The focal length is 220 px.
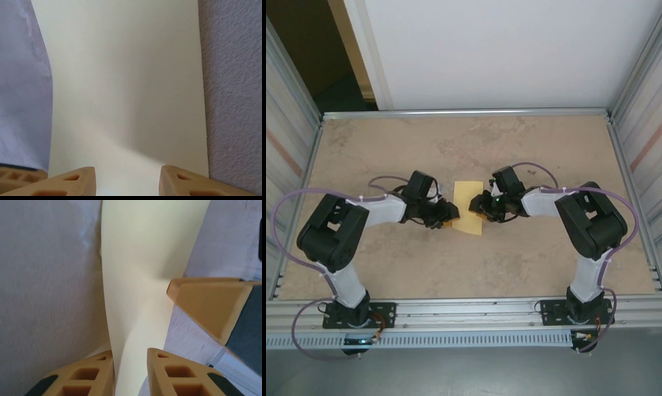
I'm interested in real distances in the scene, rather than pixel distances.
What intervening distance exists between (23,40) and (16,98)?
6.8 cm

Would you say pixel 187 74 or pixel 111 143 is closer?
pixel 187 74

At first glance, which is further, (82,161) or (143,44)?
(82,161)

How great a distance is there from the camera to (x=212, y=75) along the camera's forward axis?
2.61 inches

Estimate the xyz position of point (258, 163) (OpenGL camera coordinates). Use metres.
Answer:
(0.037, -0.019, -0.064)

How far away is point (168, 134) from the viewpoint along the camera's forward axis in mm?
85

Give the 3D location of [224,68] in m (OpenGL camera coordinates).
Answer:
(0.026, 0.008, -0.063)

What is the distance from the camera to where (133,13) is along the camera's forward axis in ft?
0.260

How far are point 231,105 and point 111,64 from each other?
0.051 m

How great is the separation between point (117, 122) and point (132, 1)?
0.174 feet

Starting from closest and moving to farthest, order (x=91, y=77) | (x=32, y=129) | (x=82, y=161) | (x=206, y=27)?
1. (x=206, y=27)
2. (x=91, y=77)
3. (x=82, y=161)
4. (x=32, y=129)

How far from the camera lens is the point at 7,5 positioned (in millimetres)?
154

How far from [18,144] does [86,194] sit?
0.642 feet

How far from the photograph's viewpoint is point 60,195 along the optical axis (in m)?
0.072

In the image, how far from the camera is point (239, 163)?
0.225ft

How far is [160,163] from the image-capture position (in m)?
0.092

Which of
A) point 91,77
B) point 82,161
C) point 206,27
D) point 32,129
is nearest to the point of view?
point 206,27

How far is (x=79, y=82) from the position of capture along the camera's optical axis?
4.65 inches

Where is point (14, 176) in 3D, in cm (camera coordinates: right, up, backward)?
(-8.1, -5.4, -15.3)

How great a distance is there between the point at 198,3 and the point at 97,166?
0.102m

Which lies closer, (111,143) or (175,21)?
(175,21)

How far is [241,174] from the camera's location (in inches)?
2.72

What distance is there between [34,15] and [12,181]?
10.6cm
